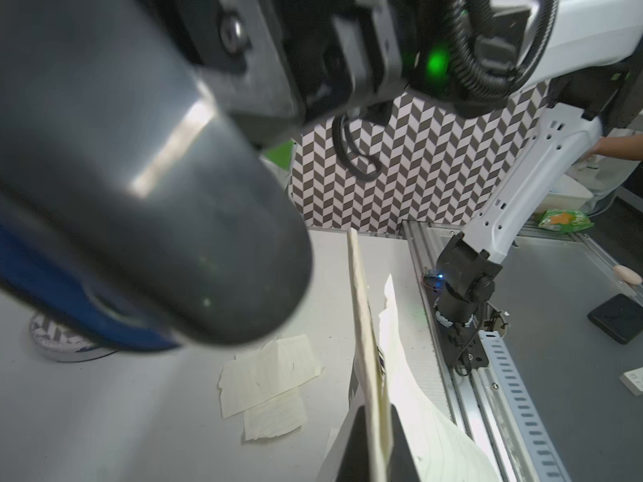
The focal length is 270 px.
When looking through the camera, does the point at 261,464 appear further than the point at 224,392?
No

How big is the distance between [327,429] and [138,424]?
217 millimetres

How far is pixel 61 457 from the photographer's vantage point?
314mm

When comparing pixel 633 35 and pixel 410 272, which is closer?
pixel 633 35

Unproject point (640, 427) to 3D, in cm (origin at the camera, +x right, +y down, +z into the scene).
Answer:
(45.6, 25.1, 30.0)

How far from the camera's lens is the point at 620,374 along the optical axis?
1.191ft

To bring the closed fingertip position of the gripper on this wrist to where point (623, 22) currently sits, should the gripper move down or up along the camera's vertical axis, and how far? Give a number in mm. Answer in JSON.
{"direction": "up", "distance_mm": 239}

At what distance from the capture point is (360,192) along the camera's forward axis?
25.97 inches

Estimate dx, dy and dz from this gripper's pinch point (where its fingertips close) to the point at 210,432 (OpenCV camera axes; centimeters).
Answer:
(-14.2, 15.3, 23.3)

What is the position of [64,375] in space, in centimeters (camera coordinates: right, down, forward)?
(-31.8, 16.0, 38.5)

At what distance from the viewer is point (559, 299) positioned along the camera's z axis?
49.2 cm

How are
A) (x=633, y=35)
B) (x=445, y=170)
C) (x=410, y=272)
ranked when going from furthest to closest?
(x=445, y=170) → (x=410, y=272) → (x=633, y=35)

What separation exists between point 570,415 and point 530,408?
2.36 inches

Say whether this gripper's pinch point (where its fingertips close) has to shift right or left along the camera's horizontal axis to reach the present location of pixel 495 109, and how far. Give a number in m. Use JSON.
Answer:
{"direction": "right", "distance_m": 0.098}

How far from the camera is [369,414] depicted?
0.211ft

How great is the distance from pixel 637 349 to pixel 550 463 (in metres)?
0.333

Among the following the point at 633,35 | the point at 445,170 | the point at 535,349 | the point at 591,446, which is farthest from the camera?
the point at 445,170

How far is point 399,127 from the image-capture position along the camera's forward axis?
0.580m

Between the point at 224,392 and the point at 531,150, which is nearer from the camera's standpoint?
the point at 531,150

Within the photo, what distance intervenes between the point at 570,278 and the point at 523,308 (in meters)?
0.198

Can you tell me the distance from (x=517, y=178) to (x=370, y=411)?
0.369 meters

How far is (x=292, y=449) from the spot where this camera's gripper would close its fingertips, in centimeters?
27.9

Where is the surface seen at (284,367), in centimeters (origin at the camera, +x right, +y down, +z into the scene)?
(-4.9, 17.0, 38.5)

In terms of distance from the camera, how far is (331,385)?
0.360 meters

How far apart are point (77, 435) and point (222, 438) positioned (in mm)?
153

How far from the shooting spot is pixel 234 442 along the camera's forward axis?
1.032 feet

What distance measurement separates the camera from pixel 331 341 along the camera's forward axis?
0.417 meters
